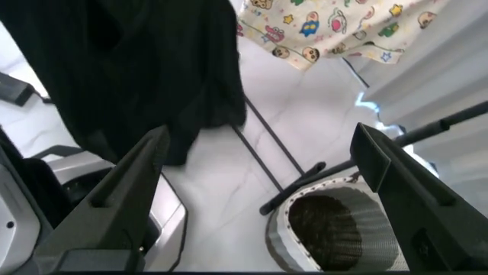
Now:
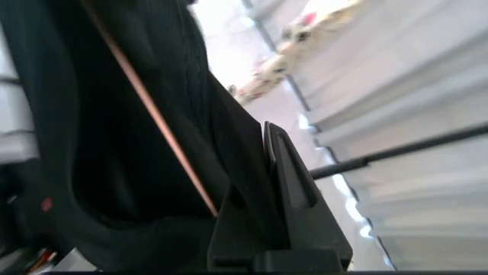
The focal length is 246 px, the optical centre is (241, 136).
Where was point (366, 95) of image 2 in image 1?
[437, 52]
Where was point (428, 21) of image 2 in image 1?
out of view
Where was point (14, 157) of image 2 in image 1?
[97, 167]
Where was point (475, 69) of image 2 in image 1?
out of view
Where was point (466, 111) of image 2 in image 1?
out of view
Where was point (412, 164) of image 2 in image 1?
out of view
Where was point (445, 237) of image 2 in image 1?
out of view
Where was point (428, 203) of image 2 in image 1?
out of view
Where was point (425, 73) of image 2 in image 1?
out of view
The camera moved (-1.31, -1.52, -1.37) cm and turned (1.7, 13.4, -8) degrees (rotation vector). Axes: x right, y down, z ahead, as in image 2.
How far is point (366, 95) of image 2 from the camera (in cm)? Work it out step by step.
In image 1: (437, 52)
Lens distortion: small
With the camera's turn undone = (437, 52) rotated by (-1.7, -13.4, 8) degrees = (363, 91)
Disparity in y = 91 - 95 = -4 px, too small to triangulate
Depth ≈ 114.5 cm
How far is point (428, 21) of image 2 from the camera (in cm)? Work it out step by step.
In image 1: out of view, so can't triangulate
Depth ≈ 86.6 cm
